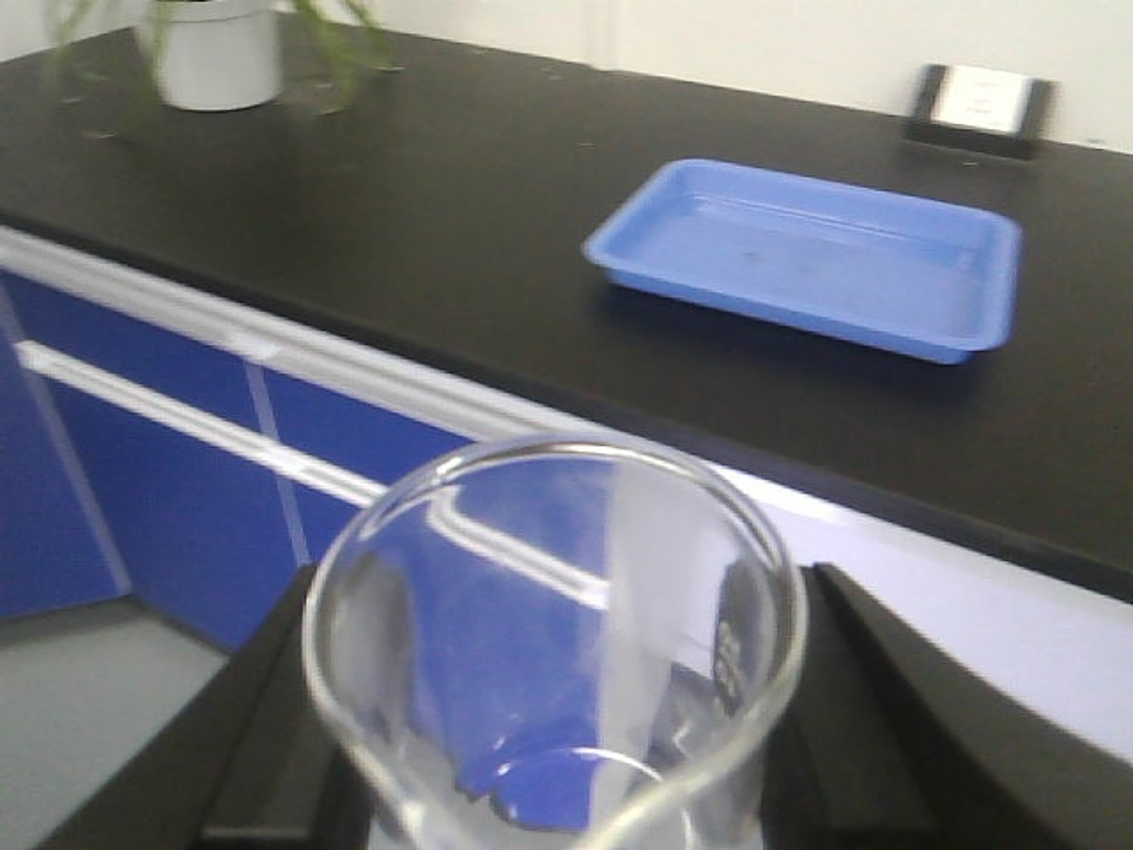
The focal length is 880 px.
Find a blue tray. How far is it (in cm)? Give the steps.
Location: (882, 270)
Edge pixels: (612, 216), (1013, 297)
Size in pixels = √((1013 − 612)² + (297 − 216)²) = 409 px
Physical size ≈ 33.4 cm
Depth = focal length × physical size / size in pixels = 880 × 33.4 / 409 = 71.9 cm
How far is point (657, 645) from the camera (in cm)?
12.4
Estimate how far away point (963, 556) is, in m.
0.544
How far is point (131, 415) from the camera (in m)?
1.032
